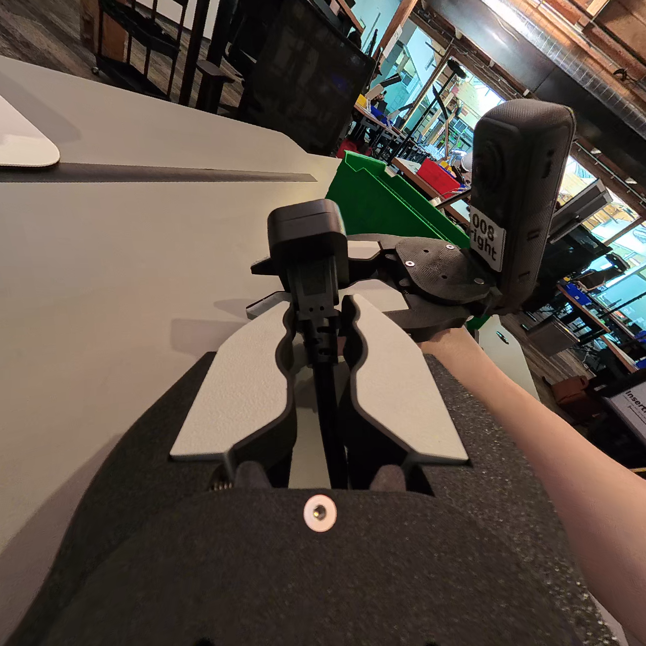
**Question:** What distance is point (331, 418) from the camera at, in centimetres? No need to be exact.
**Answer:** Close to 12 centimetres.

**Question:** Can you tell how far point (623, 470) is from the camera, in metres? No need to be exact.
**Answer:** 0.21 metres or so.

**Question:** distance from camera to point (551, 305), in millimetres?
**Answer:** Its depth is about 4410 millimetres.

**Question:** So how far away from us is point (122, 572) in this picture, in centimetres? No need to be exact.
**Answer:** I'd say 4 centimetres.

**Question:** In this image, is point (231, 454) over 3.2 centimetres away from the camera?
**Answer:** Yes

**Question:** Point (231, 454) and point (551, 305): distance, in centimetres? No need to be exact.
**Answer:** About 574 centimetres, straight-line.

